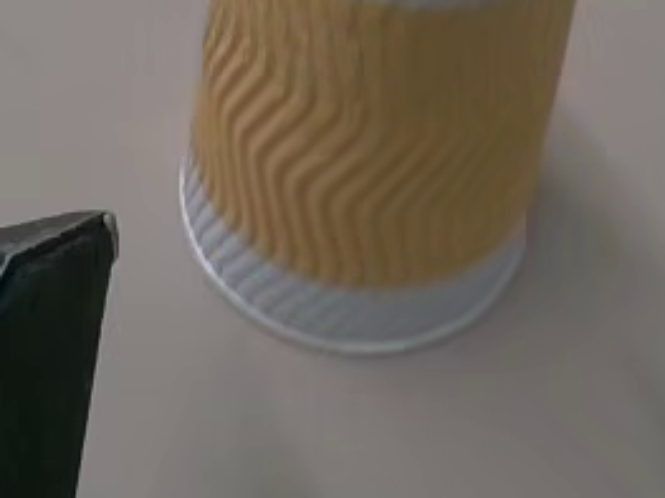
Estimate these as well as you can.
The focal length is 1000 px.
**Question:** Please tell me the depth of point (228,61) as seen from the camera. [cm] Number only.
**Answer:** 15.9

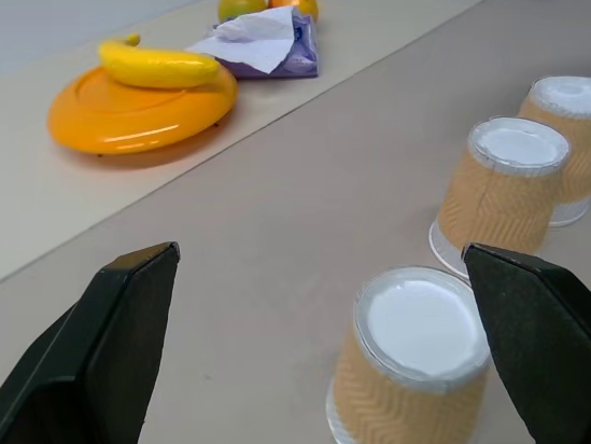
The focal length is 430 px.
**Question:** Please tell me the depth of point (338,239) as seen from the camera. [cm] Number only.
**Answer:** 30.7

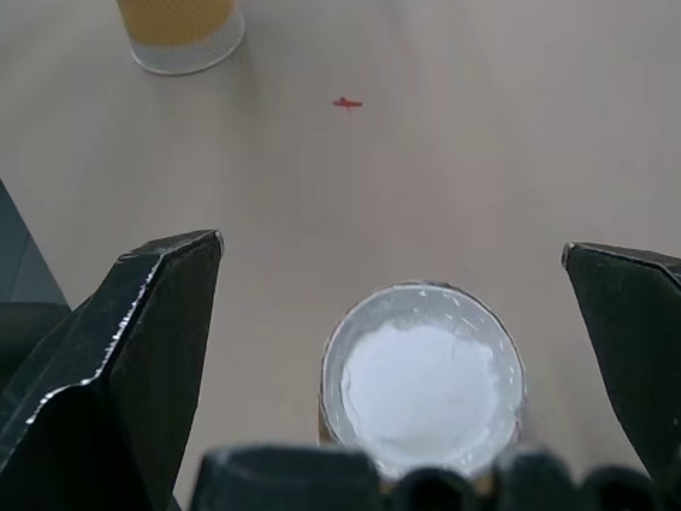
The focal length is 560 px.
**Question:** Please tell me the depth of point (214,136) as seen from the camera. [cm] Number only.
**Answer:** 30.6

